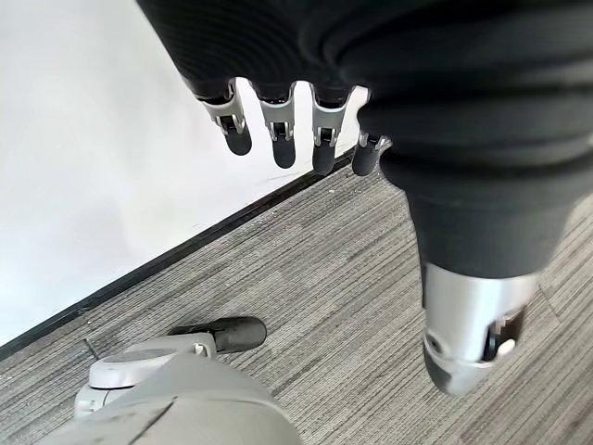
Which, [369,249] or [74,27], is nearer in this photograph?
[74,27]

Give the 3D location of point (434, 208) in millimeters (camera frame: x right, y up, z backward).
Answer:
(25, 6, -56)

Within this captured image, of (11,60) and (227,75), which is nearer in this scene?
(227,75)

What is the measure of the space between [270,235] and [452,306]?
523 mm

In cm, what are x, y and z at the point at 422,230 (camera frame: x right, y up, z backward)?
(2.5, 0.2, -6.2)

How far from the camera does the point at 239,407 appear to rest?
15.8cm

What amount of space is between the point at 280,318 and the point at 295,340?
52mm

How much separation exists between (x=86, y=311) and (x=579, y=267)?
1.118m

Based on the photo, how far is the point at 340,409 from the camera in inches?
22.32

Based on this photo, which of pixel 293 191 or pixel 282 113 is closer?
pixel 282 113

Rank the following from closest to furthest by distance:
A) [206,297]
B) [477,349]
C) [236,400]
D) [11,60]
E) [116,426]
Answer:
[477,349] → [116,426] → [236,400] → [11,60] → [206,297]

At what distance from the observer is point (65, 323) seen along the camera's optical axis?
1.615ft

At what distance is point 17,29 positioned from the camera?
22.0cm

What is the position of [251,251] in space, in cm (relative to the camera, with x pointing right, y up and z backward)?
(-10.0, -2.6, -56.8)

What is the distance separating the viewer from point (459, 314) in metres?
0.065

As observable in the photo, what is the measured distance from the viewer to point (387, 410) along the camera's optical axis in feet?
1.924

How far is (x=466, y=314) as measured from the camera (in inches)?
2.52

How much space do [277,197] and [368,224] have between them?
0.204 metres

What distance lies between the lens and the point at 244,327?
0.541 metres

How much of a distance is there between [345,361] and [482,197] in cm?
59.0

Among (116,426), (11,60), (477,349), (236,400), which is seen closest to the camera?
(477,349)

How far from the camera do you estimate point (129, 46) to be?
0.260 meters

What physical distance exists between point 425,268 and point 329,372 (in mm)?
566
